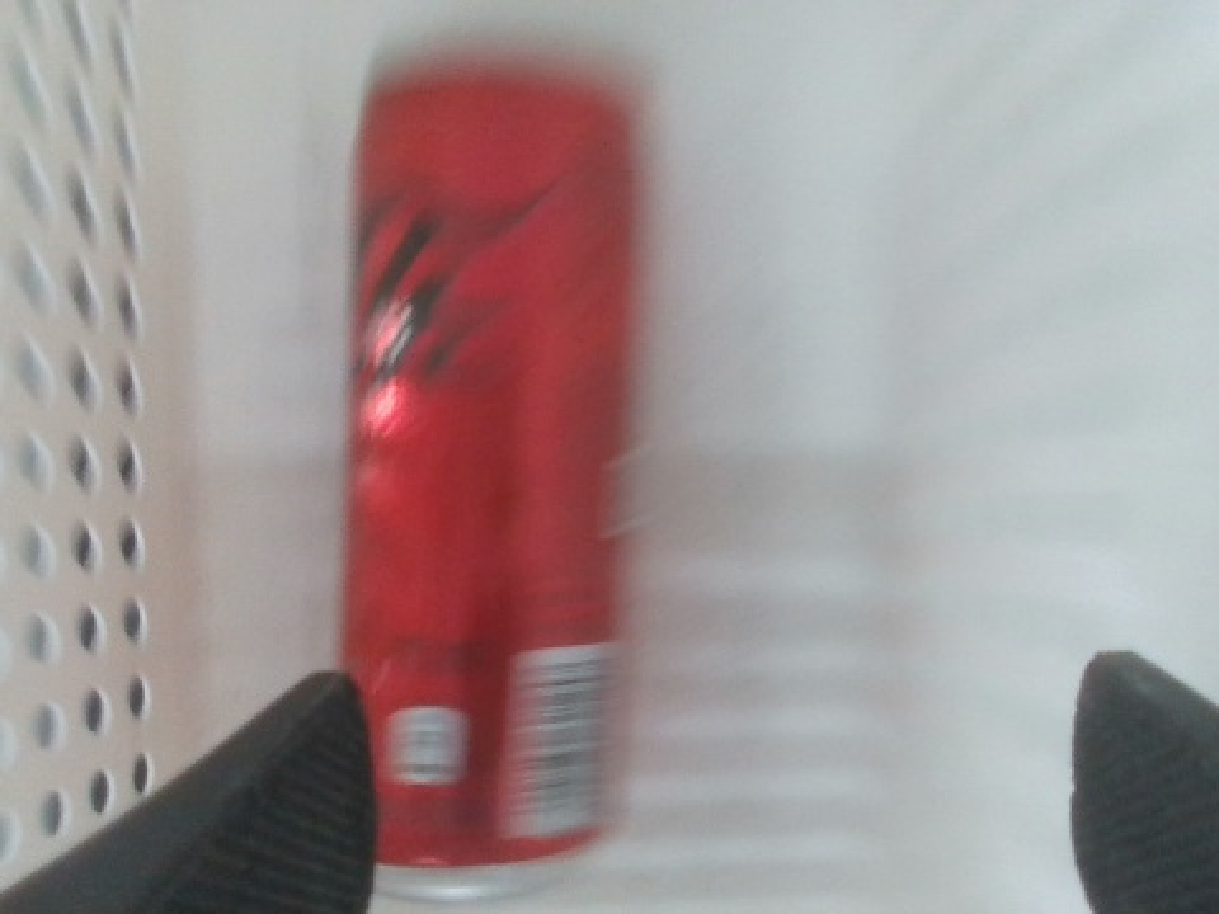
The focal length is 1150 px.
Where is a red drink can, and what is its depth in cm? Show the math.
Position in the image: (491, 483)
Edge pixels: (352, 477), (619, 485)
Apparent span = sqrt((619 - 352)^2 + (485 - 477)^2) = 267 px
Physical span ≈ 4.8 cm
Depth = focal length * physical span / apparent span = 1150 * 4.8 / 267 = 20.7 cm
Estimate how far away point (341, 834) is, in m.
0.11
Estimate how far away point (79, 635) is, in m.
0.20
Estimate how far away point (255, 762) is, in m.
0.09
